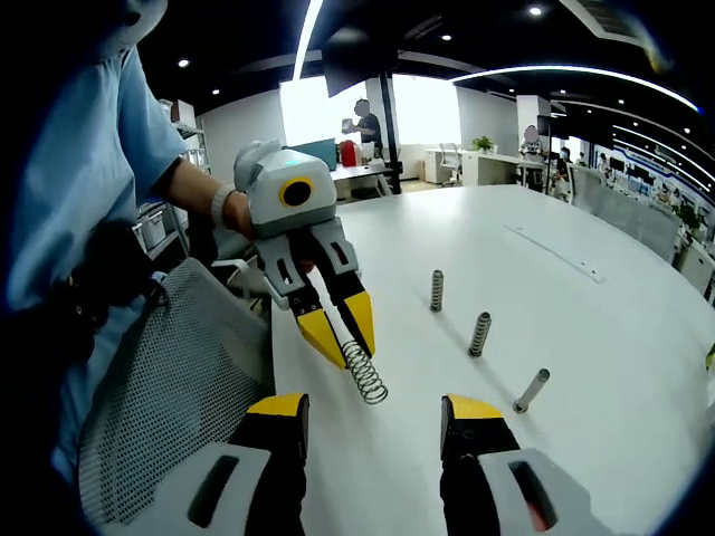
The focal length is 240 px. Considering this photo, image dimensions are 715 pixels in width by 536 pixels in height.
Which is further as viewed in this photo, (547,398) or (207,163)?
(207,163)

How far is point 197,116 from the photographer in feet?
9.328

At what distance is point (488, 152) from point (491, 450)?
451.9 cm

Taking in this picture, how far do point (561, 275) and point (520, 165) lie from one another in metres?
3.670

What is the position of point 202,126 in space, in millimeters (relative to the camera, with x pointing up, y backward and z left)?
(3036, -2981, 3177)

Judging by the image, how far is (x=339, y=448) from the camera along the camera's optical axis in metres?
0.175

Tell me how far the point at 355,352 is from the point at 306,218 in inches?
4.71

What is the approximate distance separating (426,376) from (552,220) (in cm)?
69.1

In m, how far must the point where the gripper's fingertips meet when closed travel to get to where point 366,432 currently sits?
0.097

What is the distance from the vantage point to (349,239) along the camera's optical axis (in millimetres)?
554

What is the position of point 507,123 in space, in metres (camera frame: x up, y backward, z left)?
(3.614, -3.725, -3.161)

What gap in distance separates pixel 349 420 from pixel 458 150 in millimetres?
4747

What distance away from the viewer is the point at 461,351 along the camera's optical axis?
0.826 feet

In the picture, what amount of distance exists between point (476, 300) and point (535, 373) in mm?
142

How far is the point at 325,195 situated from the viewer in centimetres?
18.7

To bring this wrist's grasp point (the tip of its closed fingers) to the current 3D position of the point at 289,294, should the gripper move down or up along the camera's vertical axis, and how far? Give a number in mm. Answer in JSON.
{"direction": "up", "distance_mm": 54}

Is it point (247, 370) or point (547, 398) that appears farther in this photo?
point (247, 370)

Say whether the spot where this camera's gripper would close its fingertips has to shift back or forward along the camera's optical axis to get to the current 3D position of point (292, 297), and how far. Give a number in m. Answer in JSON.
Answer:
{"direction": "forward", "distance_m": 0.050}

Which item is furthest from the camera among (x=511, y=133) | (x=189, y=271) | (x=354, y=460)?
(x=511, y=133)

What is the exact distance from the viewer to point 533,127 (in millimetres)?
2407

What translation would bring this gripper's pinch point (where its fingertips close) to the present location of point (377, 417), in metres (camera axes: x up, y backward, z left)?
(-0.065, -0.075, -0.005)

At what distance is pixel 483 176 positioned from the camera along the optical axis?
3.118m

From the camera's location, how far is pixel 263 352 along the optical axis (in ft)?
0.994

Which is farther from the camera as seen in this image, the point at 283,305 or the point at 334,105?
the point at 334,105

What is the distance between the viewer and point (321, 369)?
10.06 inches

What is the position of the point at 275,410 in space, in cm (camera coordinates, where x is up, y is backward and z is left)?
(-5.3, -8.4, 3.9)

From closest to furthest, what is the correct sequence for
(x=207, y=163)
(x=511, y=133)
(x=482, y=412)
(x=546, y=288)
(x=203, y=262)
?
(x=482, y=412) < (x=546, y=288) < (x=203, y=262) < (x=207, y=163) < (x=511, y=133)
